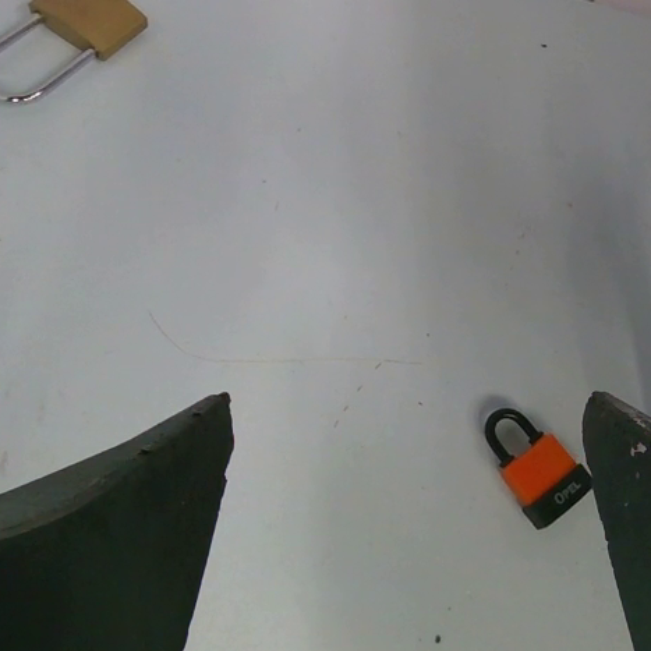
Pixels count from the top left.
Horizontally in the photo, is the path from the orange padlock located at [549, 481] to the brass padlock located at [94, 38] to the right or to the left?
[A] right [B] left

B

To be placed on the brass padlock located at [94, 38], does the orange padlock located at [549, 481] have to go down or up in the frame?
[A] up [B] down

A

